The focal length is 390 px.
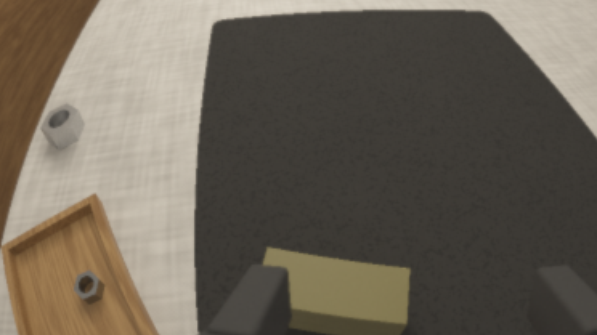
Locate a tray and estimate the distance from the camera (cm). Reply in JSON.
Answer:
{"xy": [68, 321], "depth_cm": 19.0}

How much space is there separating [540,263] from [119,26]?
18.24 inches

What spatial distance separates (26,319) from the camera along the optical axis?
18.5 centimetres

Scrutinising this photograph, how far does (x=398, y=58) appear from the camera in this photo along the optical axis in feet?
1.106

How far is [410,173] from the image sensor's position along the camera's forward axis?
0.824 ft

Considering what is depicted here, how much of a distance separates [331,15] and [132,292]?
327 millimetres

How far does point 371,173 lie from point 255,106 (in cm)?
10.7

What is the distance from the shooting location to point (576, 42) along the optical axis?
37.2 centimetres

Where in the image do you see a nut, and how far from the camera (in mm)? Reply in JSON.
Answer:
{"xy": [85, 282], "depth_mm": 203}

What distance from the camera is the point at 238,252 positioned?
220mm

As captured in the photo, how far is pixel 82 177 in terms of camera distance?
0.856 ft

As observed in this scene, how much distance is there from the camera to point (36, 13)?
2.260 feet

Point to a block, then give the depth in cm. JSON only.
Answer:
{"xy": [344, 295], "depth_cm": 16.6}

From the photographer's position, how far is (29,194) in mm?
251

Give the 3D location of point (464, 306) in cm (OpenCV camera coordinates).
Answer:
(8.7, 7.9, 19.0)

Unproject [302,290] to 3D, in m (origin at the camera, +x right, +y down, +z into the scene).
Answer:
(0.000, 0.055, 0.169)

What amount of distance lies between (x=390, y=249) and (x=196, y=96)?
197 millimetres
